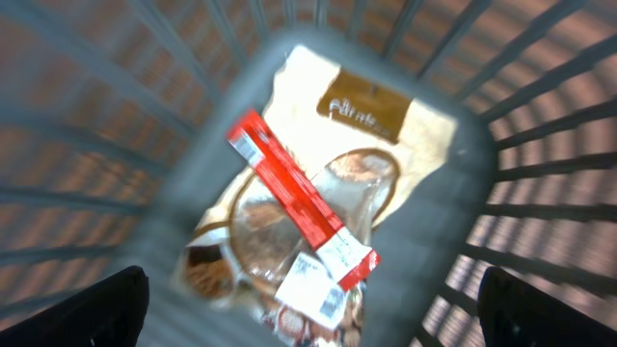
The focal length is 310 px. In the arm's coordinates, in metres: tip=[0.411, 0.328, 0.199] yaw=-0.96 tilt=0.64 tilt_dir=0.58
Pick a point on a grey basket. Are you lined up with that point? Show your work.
Grey basket: pixel (133, 75)
Spot straight below the gripper: (304, 252)
Gap right in the image ≈ -0.093 m
Gap up in the image ≈ 0.098 m
Image right, in the arm's axes = (cos(yaw), sin(yaw)) = (cos(-0.96), sin(-0.96)) = (0.574, -0.819)
Image up, in the arm's axes = (-sin(yaw), cos(yaw)) = (0.819, 0.574)
Move = gap right · image right + gap up · image up = -0.093 · (0.574, -0.819) + 0.098 · (0.819, 0.574) = (0.027, 0.132) m
Target = tip + move = (0.411, 0.328) + (0.027, 0.132) = (0.438, 0.460) m
Distance to move = √(0.027² + 0.132²) = 0.135 m
Lined up (within 0.02 m)? 0.135 ≥ 0.02, so no
